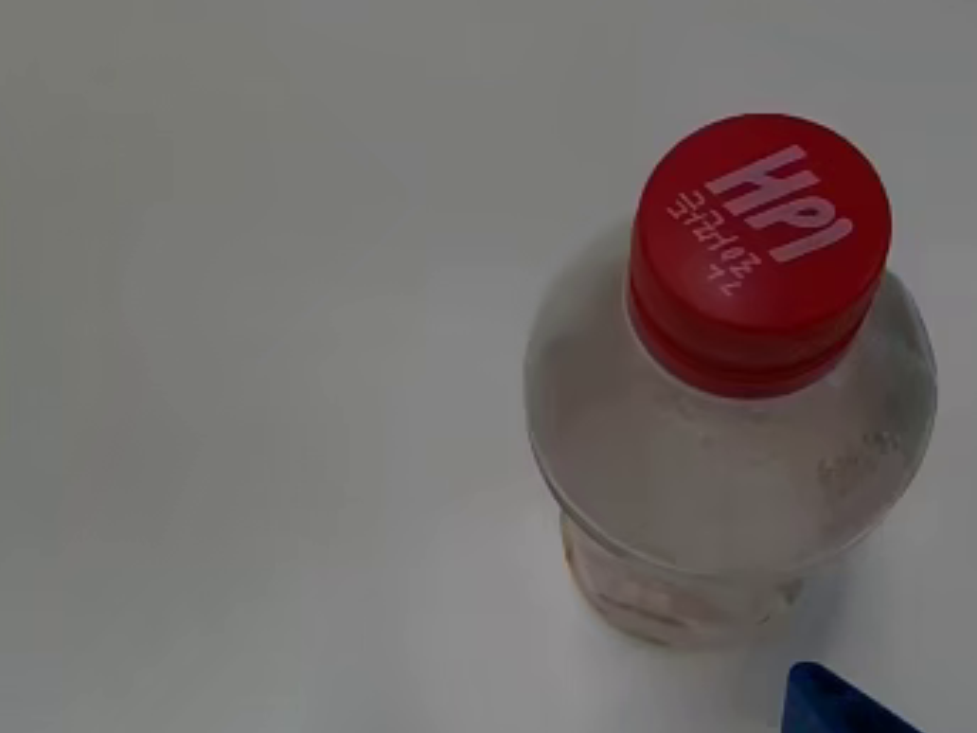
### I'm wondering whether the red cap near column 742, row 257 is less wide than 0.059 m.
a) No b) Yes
b) Yes

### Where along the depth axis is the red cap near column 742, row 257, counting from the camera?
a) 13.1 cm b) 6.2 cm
a) 13.1 cm

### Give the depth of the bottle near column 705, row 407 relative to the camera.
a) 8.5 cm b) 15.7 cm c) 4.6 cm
b) 15.7 cm

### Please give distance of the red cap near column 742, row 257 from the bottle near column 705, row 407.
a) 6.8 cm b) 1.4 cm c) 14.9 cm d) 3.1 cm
d) 3.1 cm

